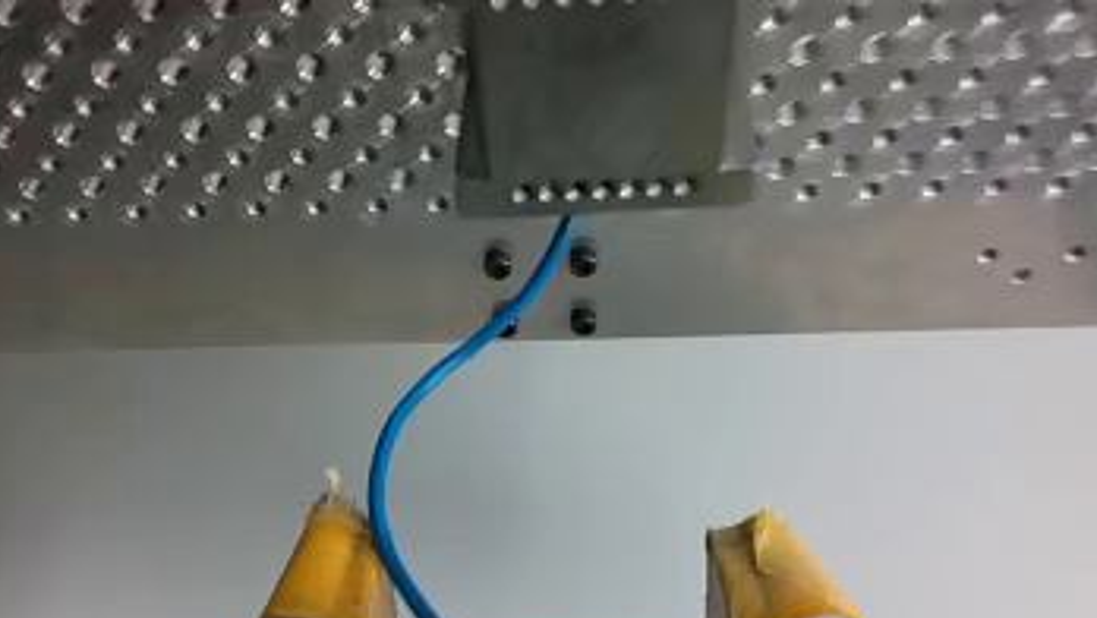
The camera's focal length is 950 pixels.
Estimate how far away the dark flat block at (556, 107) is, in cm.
28.3
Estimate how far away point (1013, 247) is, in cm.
32.8
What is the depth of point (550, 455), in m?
0.67
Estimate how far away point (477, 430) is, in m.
0.67
